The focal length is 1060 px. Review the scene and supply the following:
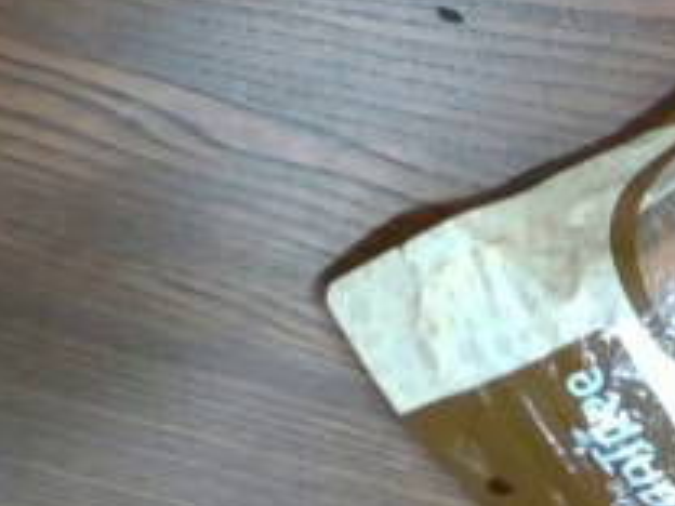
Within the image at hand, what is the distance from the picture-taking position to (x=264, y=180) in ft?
1.029

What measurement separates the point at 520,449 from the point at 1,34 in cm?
18.8

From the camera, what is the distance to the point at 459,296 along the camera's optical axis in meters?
0.302

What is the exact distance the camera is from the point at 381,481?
33.6cm

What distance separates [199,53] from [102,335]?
88mm

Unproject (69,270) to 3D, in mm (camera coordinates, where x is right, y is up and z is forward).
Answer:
(-79, -5, 305)

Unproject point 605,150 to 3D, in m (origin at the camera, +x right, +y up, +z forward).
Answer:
(0.081, 0.032, 0.335)

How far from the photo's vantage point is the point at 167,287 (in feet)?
1.023

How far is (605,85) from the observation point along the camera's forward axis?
333mm

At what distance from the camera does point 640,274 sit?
29.7cm

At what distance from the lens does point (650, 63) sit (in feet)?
1.100

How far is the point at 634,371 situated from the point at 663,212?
4.4cm

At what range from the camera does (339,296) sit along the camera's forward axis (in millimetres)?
313

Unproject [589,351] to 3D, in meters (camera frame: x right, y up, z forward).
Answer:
(0.066, -0.026, 0.295)

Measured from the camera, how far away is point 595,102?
333 millimetres

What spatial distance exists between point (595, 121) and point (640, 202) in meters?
0.041

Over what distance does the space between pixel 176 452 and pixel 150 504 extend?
1.8 centimetres
